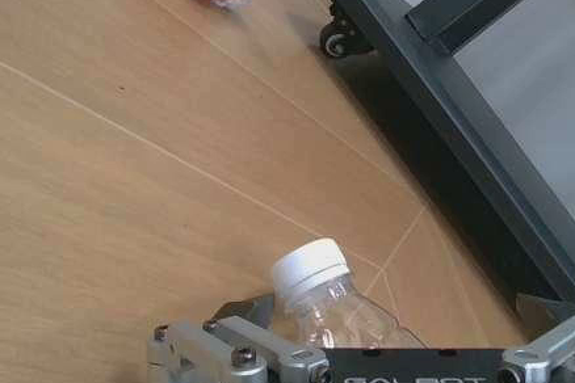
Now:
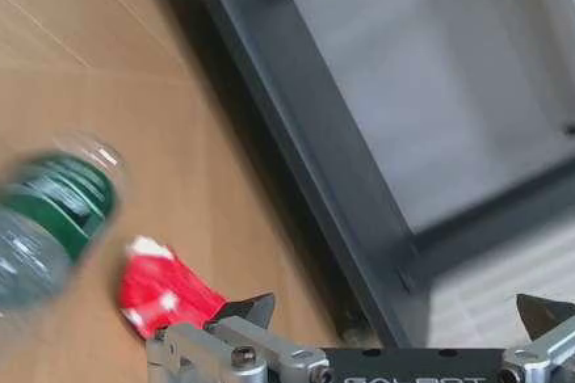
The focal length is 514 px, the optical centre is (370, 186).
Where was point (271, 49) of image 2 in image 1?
[495, 148]
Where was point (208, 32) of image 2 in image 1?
[400, 128]
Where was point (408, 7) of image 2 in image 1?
out of view
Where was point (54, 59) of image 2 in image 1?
[357, 282]
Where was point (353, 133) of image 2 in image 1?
[549, 193]
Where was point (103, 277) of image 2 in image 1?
out of view
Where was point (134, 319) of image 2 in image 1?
out of view
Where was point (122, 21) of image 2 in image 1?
[362, 173]
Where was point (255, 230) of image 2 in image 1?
hidden
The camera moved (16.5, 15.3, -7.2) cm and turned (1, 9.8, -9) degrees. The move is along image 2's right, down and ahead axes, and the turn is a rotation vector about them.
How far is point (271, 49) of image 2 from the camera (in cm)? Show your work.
Match in image 1: (495, 148)
Lens distortion: small
Without the rotation = (495, 148) rotated by (-1, -9.8, 9) degrees = (409, 171)
Parallax in x = 409 - 271 = 138 px
Pixels from centre = 409 - 370 = 39 px
Depth = (focal length * move right - pixels from centre * move ahead) / parallax = (514 * 16.5 - 39 * (-7.2)) / 138 = (8481 - (-280.8)) / 138 = 8761.8 / 138 = 63.5 cm
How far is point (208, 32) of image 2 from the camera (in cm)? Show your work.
Match in image 1: (400, 128)
Lens distortion: small
Without the rotation = (400, 128) rotated by (-1, -9.8, 9) degrees = (320, 135)
Parallax in x = 320 - 208 = 112 px
Pixels from centre = 320 - 370 = -50 px
Depth = (focal length * move right - pixels from centre * move ahead) / parallax = (514 * 16.5 - (-50) * (-7.2)) / 112 = (8481 - 360) / 112 = 8121 / 112 = 72.5 cm
